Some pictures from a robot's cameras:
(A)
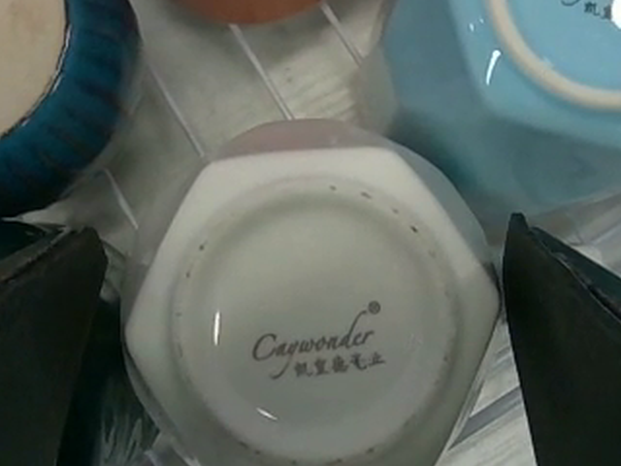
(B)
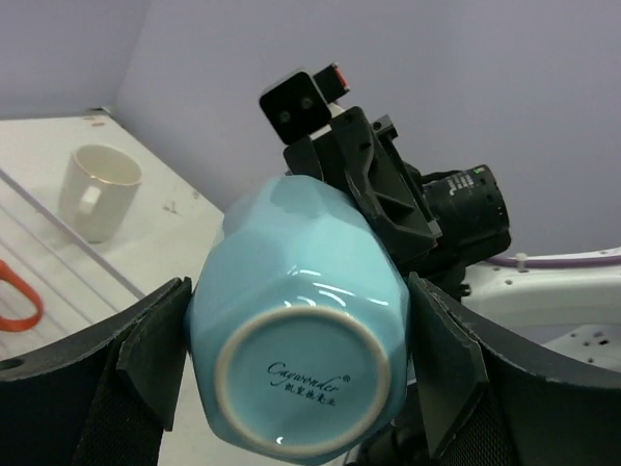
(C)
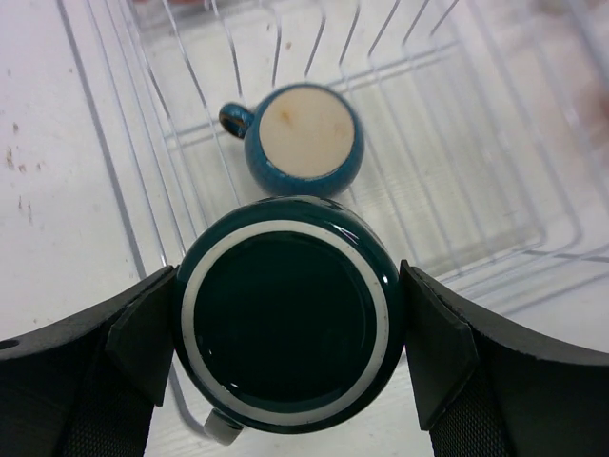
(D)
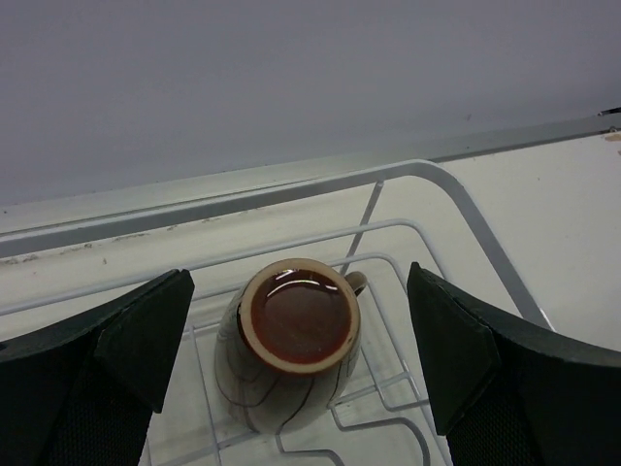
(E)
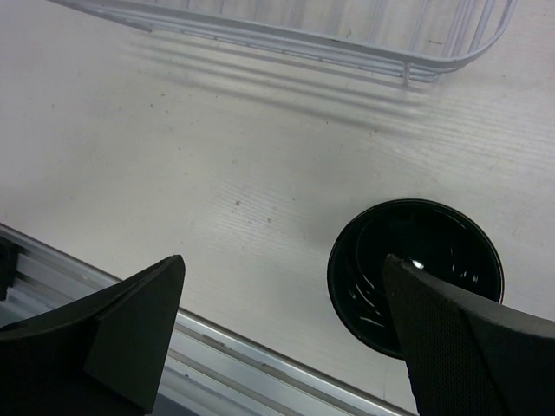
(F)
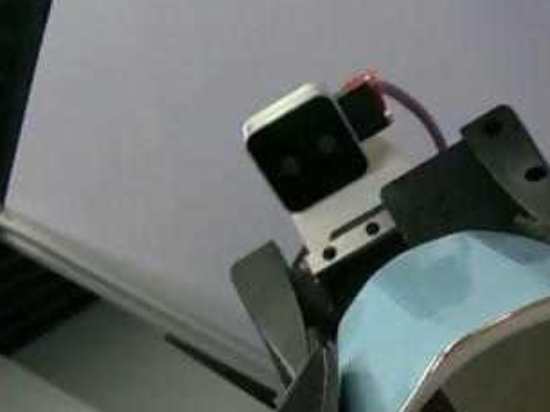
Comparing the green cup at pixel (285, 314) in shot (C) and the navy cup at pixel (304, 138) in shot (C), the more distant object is the navy cup.
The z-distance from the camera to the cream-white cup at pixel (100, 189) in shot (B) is 477 mm.
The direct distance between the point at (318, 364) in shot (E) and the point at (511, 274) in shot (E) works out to 163 mm.
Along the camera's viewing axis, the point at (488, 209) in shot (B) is 301 mm out.
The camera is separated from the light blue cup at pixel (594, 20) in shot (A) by 127 mm.
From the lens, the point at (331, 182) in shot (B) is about 253 mm away.
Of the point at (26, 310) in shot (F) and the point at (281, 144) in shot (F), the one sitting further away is the point at (26, 310) in shot (F).
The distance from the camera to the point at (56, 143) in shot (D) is 232 mm.
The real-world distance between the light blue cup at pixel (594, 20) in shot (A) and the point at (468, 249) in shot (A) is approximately 46 mm.
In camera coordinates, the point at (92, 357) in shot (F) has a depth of 4686 mm.
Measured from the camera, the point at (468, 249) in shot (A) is 126 mm away.
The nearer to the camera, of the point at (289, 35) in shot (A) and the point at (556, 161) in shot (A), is the point at (556, 161) in shot (A).
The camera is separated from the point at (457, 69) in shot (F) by 752 mm.
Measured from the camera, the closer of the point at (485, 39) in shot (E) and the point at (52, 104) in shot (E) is the point at (485, 39) in shot (E).
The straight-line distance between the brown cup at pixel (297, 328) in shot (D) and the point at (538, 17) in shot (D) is 299 mm.
